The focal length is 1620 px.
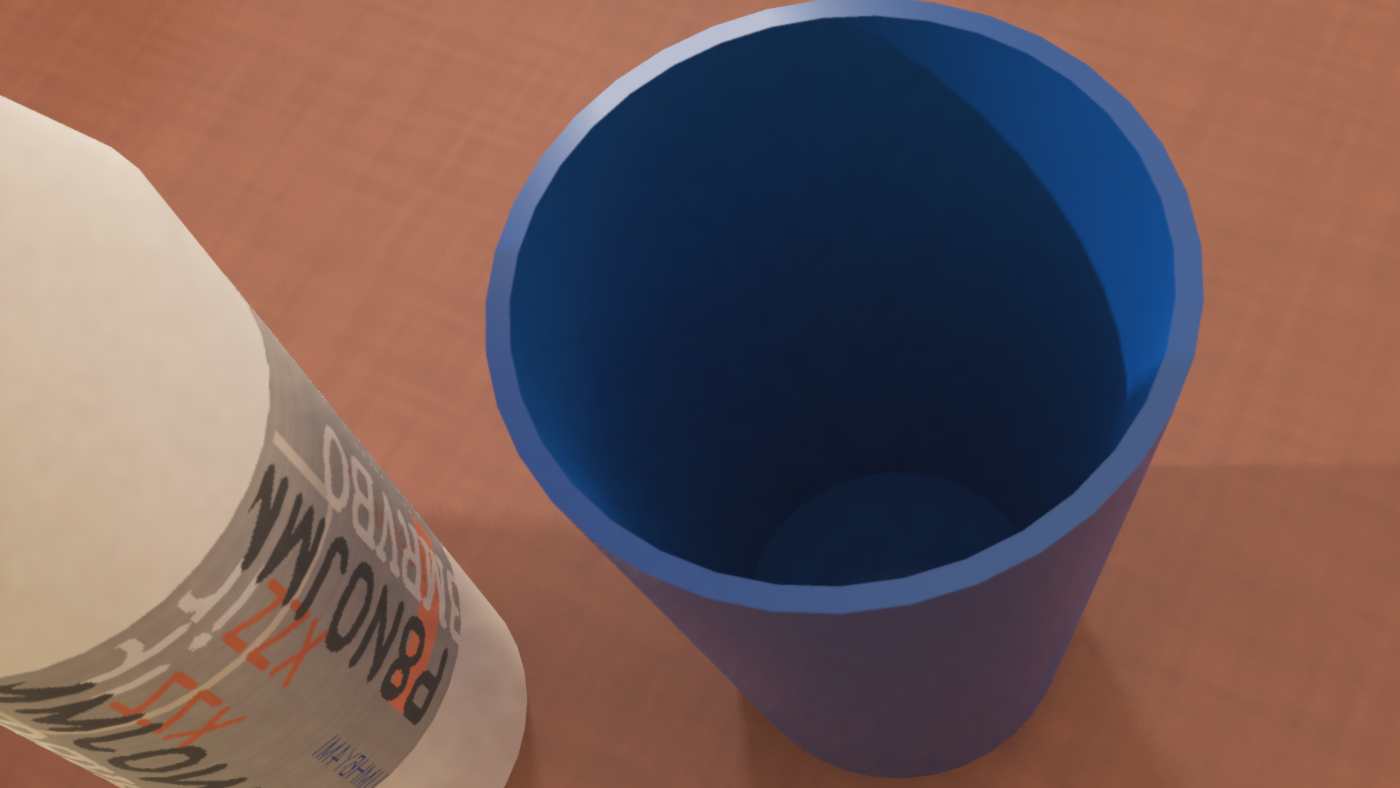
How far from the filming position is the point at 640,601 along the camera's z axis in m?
0.296

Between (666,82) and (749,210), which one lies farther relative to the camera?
(749,210)

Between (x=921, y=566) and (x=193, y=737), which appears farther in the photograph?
(x=921, y=566)

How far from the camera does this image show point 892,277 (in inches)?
9.75

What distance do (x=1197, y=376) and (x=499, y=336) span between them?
0.157 metres

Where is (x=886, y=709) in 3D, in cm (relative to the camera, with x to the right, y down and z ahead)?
(2.5, 4.2, 21.7)

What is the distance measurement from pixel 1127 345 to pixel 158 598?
0.398 feet

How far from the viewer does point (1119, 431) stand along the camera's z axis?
0.693 ft

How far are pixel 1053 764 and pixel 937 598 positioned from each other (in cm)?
11.5

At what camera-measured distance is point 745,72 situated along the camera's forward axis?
21.1cm

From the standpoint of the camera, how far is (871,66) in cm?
21.2

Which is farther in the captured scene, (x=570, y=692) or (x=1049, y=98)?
(x=570, y=692)

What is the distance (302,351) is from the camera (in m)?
0.335

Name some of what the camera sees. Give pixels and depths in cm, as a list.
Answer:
- cup (853,357): 26.6 cm

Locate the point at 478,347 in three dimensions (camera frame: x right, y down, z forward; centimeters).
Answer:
(-4.5, -0.9, 32.8)

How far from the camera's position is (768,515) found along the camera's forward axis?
288 millimetres

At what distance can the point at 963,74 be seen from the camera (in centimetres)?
20.7

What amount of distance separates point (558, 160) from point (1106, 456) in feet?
0.277
